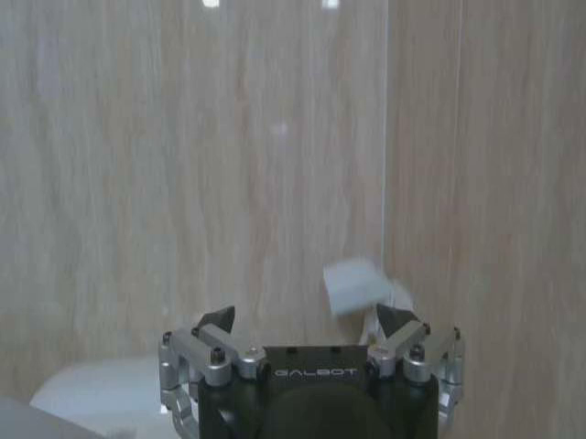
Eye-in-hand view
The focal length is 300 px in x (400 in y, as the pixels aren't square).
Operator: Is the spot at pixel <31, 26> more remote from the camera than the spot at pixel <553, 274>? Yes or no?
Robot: yes
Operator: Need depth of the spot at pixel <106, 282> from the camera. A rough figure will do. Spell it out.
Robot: twenty-five inches
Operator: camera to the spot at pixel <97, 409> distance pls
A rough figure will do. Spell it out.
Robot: nineteen inches
